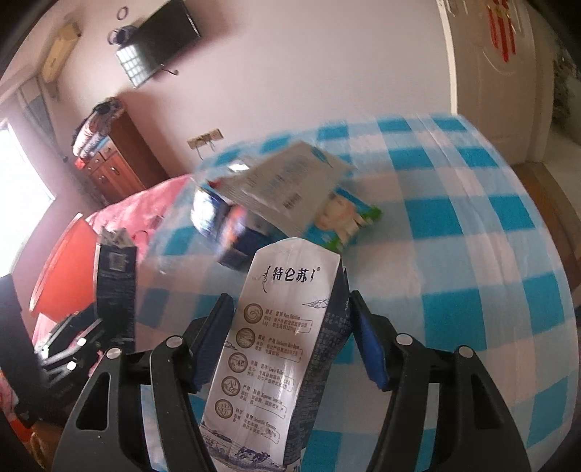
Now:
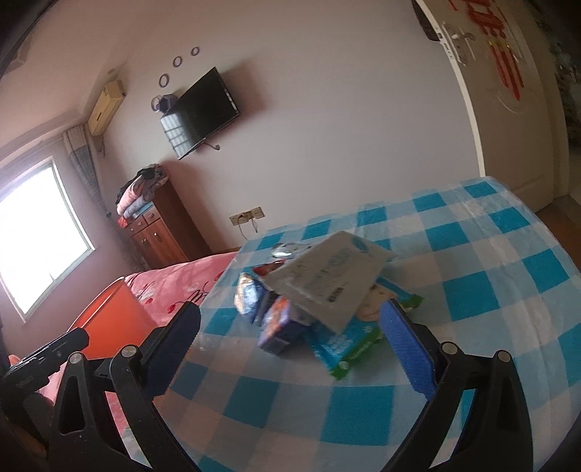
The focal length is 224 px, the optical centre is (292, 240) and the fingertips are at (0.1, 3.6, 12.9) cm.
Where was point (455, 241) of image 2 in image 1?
[419, 164]
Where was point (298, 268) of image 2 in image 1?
[254, 175]
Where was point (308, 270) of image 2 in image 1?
[264, 177]
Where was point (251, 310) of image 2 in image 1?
[208, 225]
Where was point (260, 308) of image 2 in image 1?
[217, 221]
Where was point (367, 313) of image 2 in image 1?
[325, 222]
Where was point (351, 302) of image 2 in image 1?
[309, 209]
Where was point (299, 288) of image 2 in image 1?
[255, 194]
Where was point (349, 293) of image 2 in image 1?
[306, 200]
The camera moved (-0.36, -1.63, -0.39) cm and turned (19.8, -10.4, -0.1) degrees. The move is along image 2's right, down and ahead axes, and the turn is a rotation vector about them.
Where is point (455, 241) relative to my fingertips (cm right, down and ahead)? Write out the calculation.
In image 1: (419, 164)
Lens distortion: too large to triangulate
Estimated depth ≈ 24.0 cm
Right of the camera ≈ 21.7 cm
Down from the camera ≈ 0.1 cm
From the fingertips = (right, down, depth) − fingertips = (21.7, 0.1, 24.0) − (0.1, 3.6, 12.9) = (21.6, -3.5, 11.1) cm
Would the fingertips close on that exact spot? no
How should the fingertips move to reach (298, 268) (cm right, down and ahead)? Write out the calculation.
In image 1: (254, 175)
Lens distortion: too large to triangulate
Estimated depth ≈ 22.8 cm
Right of the camera = (x − centre x) × depth ÷ focal length = (298 − 292) × 22.8 ÷ 224 = 0.6 cm
Down from the camera = (y − centre y) × depth ÷ focal length = (268 − 240) × 22.8 ÷ 224 = 2.9 cm
From the fingertips = (right, down, depth) − fingertips = (0.6, 2.9, 22.8) − (0.1, 3.6, 12.9) = (0.5, -0.7, 9.9) cm
Would the fingertips close on that exact spot? no
